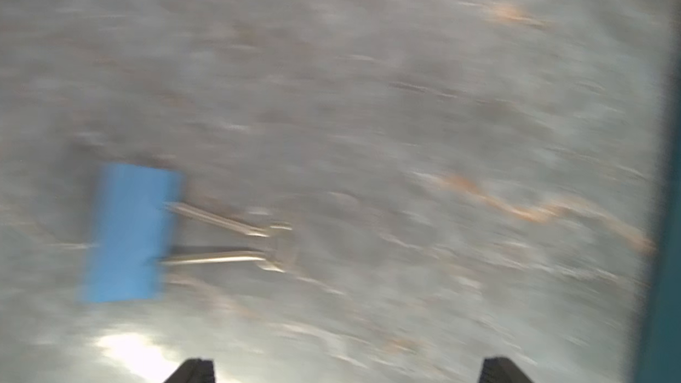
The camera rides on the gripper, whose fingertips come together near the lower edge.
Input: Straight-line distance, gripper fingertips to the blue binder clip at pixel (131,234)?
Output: 10.5 centimetres
